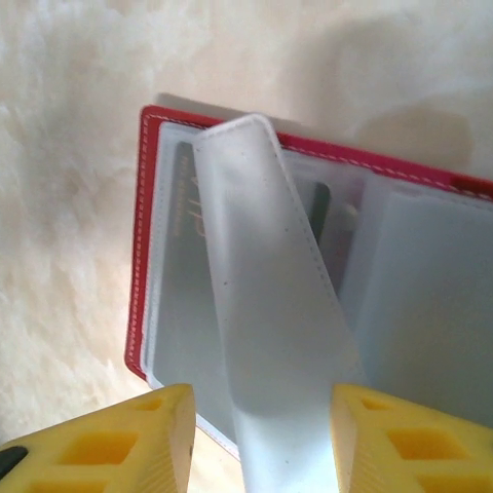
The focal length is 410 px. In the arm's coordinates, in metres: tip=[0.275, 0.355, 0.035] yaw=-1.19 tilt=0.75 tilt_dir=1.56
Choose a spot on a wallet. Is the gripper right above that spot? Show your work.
Wallet: pixel (457, 276)
Spot straight below the gripper: (277, 393)
Offset right in the image: about 0.033 m
Offset up in the image: about 0.031 m
Image right, in the arm's axes = (cos(yaw), sin(yaw)) = (cos(-1.19), sin(-1.19)) = (0.372, -0.928)
Image up, in the arm's axes = (-sin(yaw), cos(yaw)) = (0.928, 0.372)
Move = offset right * image right + offset up * image up = 0.033 * (0.372, -0.928) + 0.031 * (0.928, 0.372) = (0.041, -0.019) m
Goal = tip + move = (0.275, 0.355) + (0.041, -0.019) = (0.316, 0.336) m
Length of the move = sqrt(0.041^2 + (-0.019)^2) = 0.045 m
Lined up (within 0.02 m)? 0.045 >= 0.02, so no
